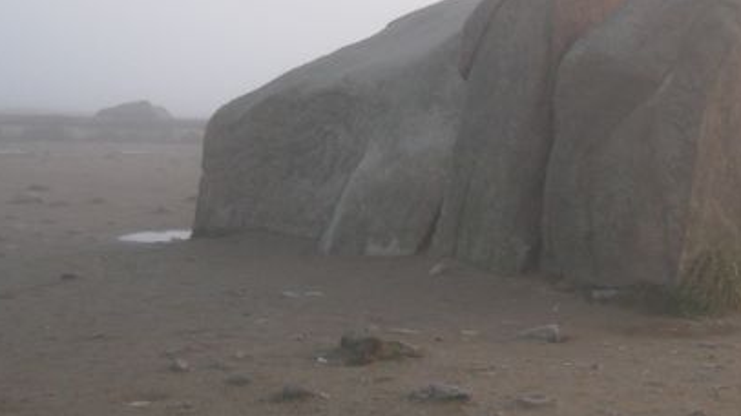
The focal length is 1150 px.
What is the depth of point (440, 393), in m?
5.64
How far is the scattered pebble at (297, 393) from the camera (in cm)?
568.4
